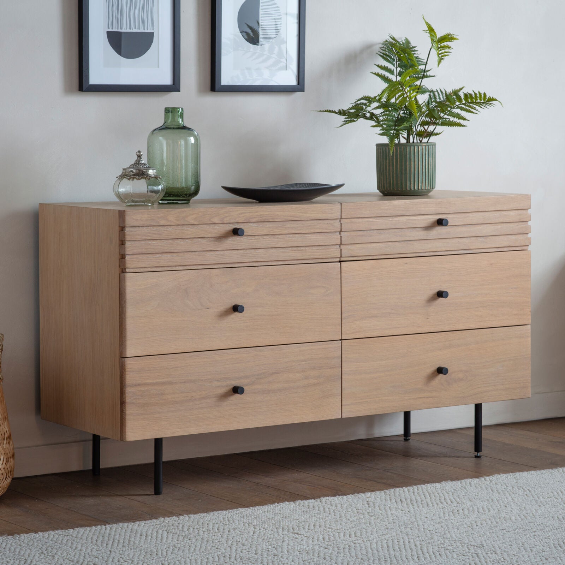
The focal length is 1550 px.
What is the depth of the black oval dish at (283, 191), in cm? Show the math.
Opposite edges: (225, 190), (344, 184)
Physical size ≈ 33.1 cm
Size in the image = √((344 - 225)² + (190 - 184)²) = 119 px
Depth = focal length × physical size / size in the image = 1550 × 33.1 / 119 = 431.1 cm
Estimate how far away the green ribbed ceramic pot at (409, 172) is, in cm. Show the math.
Opposite edges: (376, 168), (435, 168)
Physical size ≈ 18.1 cm
Size in the image = 435 - 376 = 59 px
Depth = focal length × physical size / size in the image = 1550 × 18.1 / 59 = 475.5 cm
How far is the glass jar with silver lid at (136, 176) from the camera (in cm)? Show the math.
Opposite edges: (154, 168), (124, 204)
Physical size ≈ 12.2 cm
Size in the image = √((154 - 124)² + (204 - 168)²) = 47 px
Depth = focal length × physical size / size in the image = 1550 × 12.2 / 47 = 402.3 cm
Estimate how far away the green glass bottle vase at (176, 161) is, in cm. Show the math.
Opposite edges: (172, 107), (172, 204)
Physical size ≈ 27.1 cm
Size in the image = 204 - 107 = 97 px
Depth = focal length × physical size / size in the image = 1550 × 27.1 / 97 = 433.0 cm
